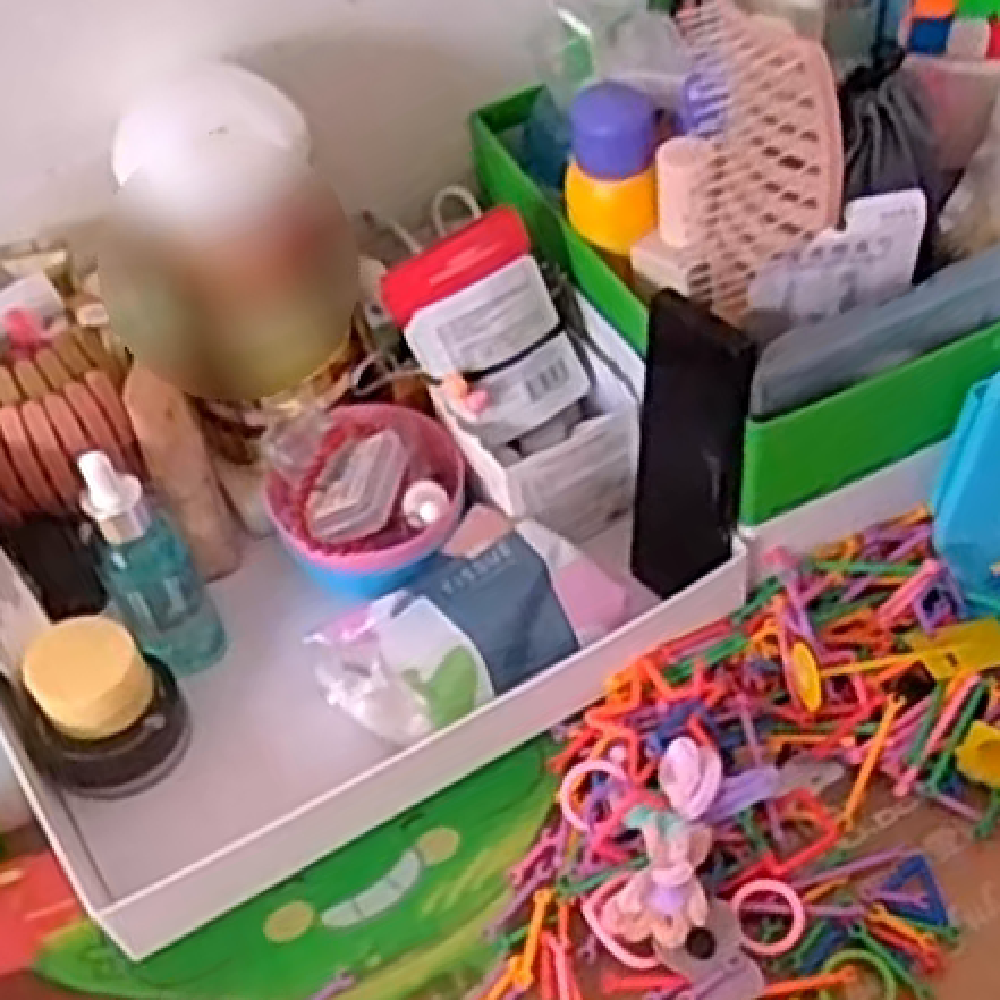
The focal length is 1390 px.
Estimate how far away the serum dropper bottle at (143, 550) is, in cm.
58.5
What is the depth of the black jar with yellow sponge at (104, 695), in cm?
58.5
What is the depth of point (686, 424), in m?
0.581
